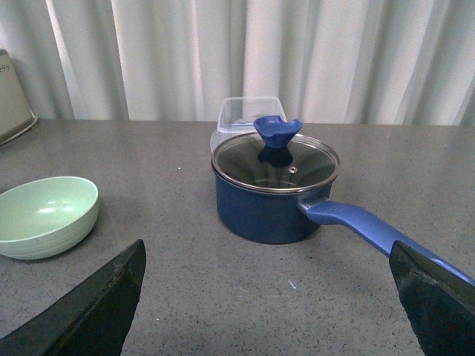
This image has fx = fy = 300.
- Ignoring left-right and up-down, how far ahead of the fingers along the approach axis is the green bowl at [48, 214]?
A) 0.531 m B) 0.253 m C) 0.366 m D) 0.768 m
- B)
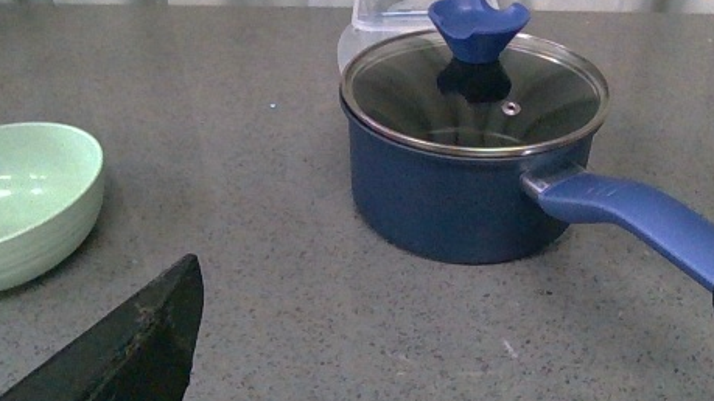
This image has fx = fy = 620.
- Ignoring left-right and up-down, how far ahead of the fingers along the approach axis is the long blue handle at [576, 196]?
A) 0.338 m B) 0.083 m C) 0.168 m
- C)
